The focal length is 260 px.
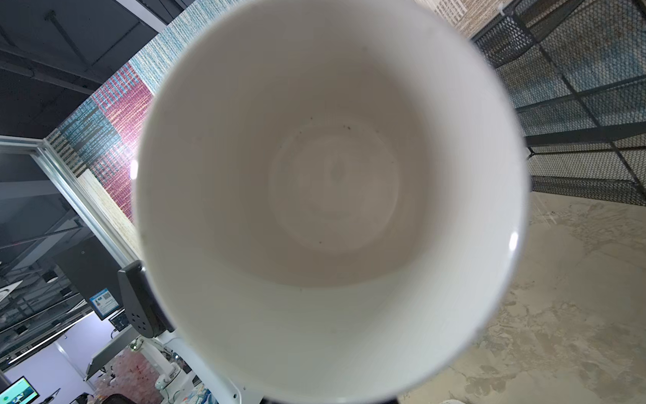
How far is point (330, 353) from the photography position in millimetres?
71

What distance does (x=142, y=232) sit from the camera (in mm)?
65

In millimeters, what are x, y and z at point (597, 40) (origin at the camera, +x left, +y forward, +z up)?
(-420, 370, 232)

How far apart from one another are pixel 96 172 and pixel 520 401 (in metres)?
1.048

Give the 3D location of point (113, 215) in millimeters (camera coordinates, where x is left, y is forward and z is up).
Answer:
(604, 773, -35)

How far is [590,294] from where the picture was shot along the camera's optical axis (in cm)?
36.5

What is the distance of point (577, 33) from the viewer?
387 millimetres

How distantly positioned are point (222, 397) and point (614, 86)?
0.786 metres

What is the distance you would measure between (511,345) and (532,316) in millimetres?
57

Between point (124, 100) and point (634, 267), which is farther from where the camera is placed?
point (124, 100)

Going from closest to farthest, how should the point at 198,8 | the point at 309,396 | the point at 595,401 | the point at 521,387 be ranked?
the point at 309,396
the point at 595,401
the point at 521,387
the point at 198,8

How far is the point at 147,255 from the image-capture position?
6.6cm

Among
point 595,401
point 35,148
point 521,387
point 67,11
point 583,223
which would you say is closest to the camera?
point 595,401

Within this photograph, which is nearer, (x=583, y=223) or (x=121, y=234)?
(x=583, y=223)

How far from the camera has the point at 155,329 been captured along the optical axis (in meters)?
0.416

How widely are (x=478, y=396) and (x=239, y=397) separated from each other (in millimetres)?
371

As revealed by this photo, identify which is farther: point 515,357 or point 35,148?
point 35,148

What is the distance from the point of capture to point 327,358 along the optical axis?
0.069m

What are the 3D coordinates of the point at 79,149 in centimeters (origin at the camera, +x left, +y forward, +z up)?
(68.8, 75.4, 14.0)

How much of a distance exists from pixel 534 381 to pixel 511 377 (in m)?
0.029

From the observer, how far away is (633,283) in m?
0.338

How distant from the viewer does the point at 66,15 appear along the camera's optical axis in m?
2.375

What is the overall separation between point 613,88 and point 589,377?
402mm
